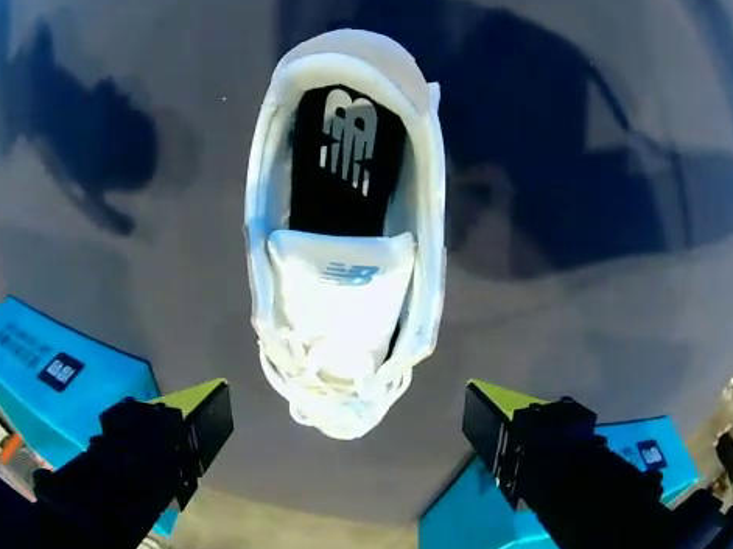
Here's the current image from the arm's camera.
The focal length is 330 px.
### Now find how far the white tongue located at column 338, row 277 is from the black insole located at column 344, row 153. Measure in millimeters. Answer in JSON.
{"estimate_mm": 73}

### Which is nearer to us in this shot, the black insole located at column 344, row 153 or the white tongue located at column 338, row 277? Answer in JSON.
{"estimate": "white tongue"}

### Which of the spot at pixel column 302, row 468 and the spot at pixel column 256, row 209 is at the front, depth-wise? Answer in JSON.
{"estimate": "spot at pixel column 256, row 209"}

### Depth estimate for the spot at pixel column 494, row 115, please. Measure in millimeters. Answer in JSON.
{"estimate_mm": 188}

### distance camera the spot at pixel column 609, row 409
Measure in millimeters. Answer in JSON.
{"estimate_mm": 315}

